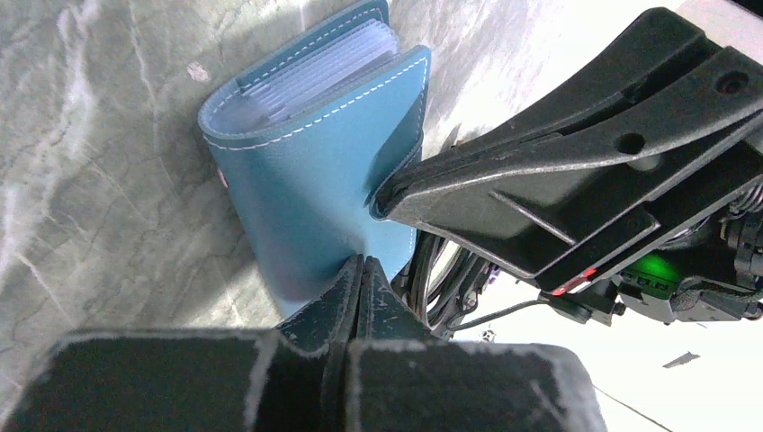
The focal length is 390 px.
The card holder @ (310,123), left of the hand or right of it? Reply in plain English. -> I'm going with left.
